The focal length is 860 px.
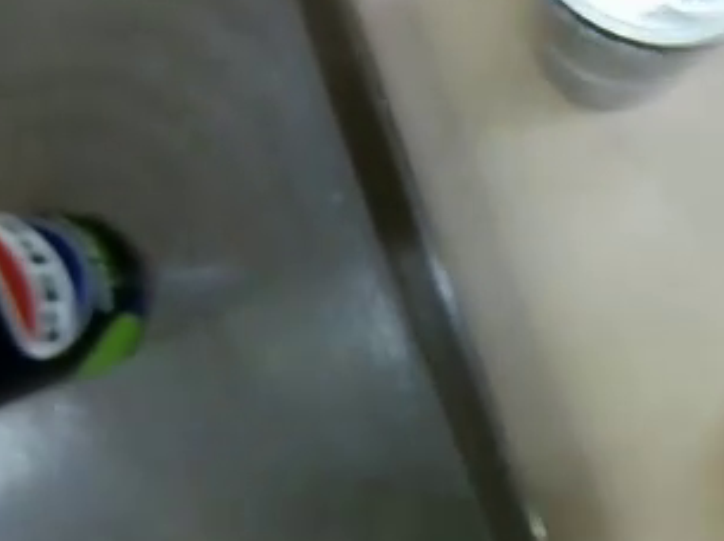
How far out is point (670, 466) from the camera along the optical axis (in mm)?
253

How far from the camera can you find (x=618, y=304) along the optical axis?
0.828ft

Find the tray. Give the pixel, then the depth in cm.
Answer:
(226, 523), 27.5 cm

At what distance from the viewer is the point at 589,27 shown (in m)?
0.147

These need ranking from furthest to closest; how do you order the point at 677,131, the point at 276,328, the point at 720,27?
the point at 276,328, the point at 677,131, the point at 720,27

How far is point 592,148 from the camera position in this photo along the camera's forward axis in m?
0.251

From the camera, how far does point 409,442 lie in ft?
0.859

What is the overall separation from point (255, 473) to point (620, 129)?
15.7cm

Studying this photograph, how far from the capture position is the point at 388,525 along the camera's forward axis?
0.871 feet

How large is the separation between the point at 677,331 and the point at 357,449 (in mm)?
106

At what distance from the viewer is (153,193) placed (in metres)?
0.271

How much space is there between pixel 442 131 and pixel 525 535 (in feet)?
0.412

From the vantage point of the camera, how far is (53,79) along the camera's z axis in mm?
275

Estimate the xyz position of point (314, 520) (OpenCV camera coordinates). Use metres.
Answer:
(-0.017, 0.080, 0.269)

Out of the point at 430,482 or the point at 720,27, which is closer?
the point at 720,27

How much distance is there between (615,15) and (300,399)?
0.164 meters

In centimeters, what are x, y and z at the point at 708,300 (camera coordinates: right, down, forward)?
(10.5, 0.8, 24.8)

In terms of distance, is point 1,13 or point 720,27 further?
point 1,13
